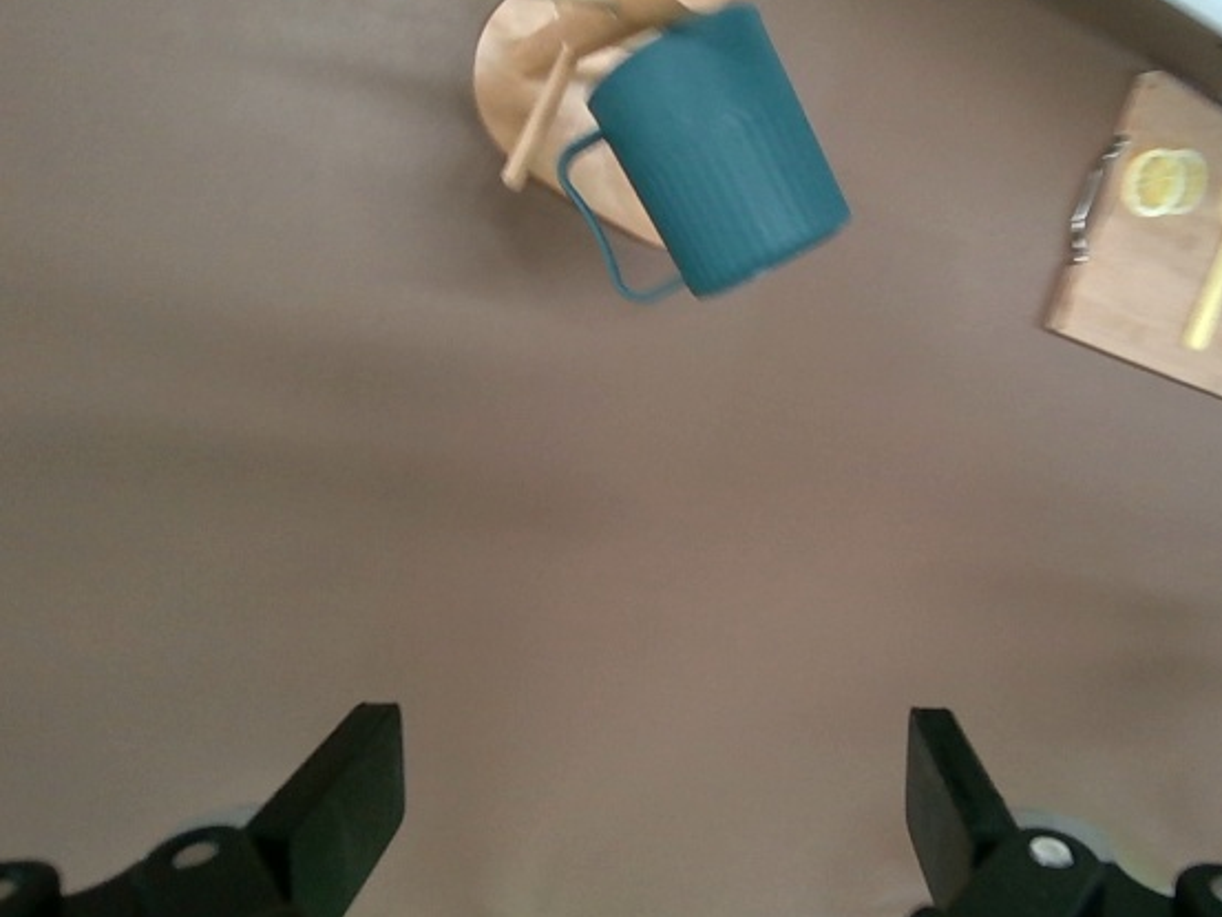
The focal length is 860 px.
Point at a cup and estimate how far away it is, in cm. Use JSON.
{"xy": [699, 116], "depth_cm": 31.2}
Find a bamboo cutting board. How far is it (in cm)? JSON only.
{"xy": [1128, 303], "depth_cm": 77.8}
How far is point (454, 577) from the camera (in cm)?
61.9
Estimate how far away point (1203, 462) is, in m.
0.904
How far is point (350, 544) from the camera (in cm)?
58.4
